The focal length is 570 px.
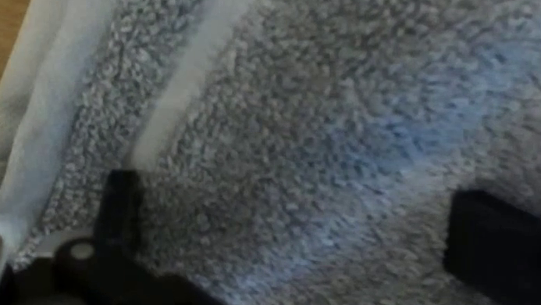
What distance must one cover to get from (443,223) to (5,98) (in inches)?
4.84

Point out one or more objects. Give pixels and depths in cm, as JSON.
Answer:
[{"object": "folded grey terry towel", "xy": [349, 56], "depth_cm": 14.5}]

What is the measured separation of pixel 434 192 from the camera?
0.514 feet

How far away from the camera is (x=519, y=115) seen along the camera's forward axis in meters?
0.151

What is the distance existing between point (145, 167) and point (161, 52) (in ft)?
0.106

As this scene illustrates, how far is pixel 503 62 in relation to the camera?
14.6 centimetres

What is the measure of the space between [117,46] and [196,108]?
0.026m

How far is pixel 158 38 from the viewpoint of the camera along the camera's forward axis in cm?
14.3

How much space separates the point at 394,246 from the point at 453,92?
0.145ft

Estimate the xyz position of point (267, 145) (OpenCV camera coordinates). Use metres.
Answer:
(-0.001, -0.002, 0.152)

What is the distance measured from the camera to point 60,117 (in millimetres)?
148

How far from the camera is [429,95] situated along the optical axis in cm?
14.7

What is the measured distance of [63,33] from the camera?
5.57 inches

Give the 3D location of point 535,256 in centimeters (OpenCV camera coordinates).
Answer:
(5.5, 2.2, 13.0)

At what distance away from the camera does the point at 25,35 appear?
14.5cm
